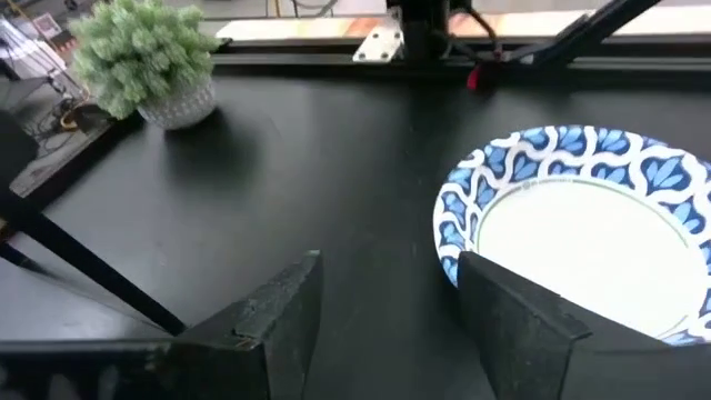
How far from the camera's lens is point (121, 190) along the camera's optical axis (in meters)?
0.397

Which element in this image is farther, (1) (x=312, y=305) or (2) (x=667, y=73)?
(2) (x=667, y=73)

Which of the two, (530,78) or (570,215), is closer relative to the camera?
(570,215)

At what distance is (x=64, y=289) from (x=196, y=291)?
131 millimetres

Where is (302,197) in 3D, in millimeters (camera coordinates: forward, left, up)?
(344, 53, 7)

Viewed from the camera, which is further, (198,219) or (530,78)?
(530,78)

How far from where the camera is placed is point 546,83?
1.318 feet

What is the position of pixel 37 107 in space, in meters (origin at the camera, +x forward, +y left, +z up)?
(2.650, 2.390, 0.721)

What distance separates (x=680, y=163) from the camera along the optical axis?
240 mm

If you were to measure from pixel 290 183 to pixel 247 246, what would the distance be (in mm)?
78

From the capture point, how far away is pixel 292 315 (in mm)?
73

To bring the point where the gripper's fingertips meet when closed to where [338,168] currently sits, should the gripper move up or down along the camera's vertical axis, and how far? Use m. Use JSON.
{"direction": "up", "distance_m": 0.055}

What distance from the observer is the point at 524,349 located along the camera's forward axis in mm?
71

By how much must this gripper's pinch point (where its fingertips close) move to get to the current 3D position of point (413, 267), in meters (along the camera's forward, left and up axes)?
(0.165, -0.032, -0.029)

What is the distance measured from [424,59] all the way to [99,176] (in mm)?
412

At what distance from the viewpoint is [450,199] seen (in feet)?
0.818

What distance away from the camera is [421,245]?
0.287 m

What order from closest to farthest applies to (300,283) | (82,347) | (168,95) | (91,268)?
1. (82,347)
2. (300,283)
3. (91,268)
4. (168,95)

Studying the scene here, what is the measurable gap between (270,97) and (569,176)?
0.366m

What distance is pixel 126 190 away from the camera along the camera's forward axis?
39.6 cm

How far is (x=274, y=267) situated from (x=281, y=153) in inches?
5.77

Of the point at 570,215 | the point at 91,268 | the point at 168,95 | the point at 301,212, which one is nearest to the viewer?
the point at 91,268

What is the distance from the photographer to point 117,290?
219 mm

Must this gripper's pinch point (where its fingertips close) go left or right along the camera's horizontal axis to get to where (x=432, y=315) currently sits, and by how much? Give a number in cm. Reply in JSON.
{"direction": "right", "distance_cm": 4.1}

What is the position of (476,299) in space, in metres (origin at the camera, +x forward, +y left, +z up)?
(0.091, -0.030, -0.024)

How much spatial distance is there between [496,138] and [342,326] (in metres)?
0.235

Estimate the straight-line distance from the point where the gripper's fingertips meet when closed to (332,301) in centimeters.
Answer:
16.7
